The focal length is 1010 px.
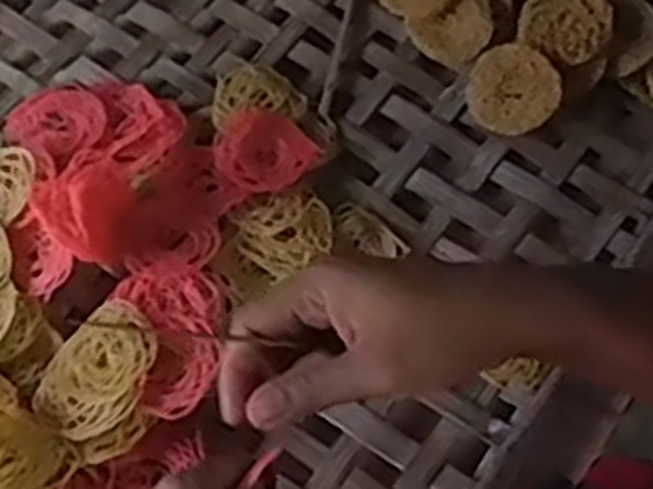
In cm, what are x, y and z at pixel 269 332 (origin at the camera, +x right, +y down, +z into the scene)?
(-2.4, 3.8, 43.4)

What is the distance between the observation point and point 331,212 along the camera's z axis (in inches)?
28.52

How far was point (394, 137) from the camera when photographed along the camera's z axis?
76.4cm

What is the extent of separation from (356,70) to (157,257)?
219 millimetres

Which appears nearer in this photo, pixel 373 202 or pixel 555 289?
pixel 555 289

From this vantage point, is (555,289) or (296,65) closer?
(555,289)

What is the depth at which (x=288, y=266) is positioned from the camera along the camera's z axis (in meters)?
0.703

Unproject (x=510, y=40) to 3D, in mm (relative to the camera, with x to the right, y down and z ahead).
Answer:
(140, -155, 762)

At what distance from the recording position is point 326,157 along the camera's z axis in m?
0.739

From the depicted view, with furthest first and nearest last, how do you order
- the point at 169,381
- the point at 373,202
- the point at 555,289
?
the point at 373,202 → the point at 169,381 → the point at 555,289

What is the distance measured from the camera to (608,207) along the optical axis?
0.743m

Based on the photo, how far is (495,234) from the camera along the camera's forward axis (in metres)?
0.734

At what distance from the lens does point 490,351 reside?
419mm

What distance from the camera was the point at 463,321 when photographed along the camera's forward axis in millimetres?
417

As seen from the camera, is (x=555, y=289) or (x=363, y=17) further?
(x=363, y=17)

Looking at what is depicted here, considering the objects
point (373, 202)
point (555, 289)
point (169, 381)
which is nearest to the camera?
point (555, 289)

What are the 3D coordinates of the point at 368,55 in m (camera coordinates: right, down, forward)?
(0.033, -0.148, 0.783)

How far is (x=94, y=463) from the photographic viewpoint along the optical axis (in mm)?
646

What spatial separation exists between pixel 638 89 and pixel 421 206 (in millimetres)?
191

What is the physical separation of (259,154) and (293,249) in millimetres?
78

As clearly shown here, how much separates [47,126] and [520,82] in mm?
351

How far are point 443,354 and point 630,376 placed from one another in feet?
0.286

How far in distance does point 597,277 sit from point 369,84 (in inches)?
14.85
